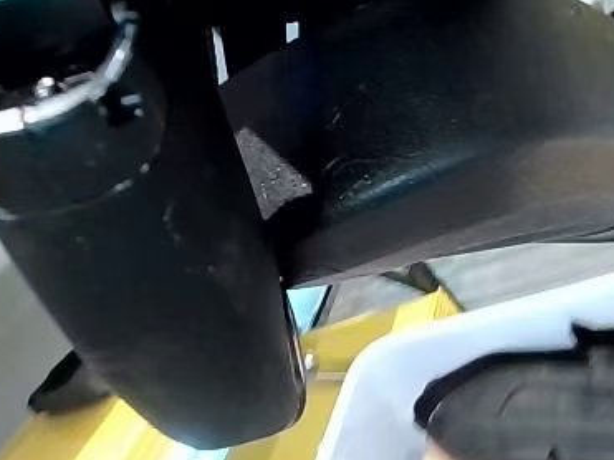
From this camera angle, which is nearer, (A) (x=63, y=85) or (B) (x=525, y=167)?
(A) (x=63, y=85)

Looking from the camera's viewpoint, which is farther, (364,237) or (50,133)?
(364,237)

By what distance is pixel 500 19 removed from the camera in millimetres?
79

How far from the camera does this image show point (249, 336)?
2.98 inches

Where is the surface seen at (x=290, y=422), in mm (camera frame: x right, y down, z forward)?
(-3, 34, 91)

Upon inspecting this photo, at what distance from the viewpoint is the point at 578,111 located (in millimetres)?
82

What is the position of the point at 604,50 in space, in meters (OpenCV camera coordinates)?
(0.054, -0.033, 0.093)

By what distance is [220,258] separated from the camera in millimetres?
69

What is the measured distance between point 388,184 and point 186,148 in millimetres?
31

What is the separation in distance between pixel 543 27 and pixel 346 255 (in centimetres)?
5.0

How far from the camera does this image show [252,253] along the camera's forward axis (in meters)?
0.07

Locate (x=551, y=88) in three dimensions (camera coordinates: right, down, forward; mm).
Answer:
(39, -23, 80)

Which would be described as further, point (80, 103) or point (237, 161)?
point (237, 161)

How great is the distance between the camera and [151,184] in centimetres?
5.9

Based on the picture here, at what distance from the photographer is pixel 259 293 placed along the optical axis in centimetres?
7.5

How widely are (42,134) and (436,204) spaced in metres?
0.06

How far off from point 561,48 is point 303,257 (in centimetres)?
5.5

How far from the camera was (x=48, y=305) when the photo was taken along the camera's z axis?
68 mm

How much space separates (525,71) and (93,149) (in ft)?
0.21

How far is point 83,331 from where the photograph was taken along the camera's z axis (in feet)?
0.23
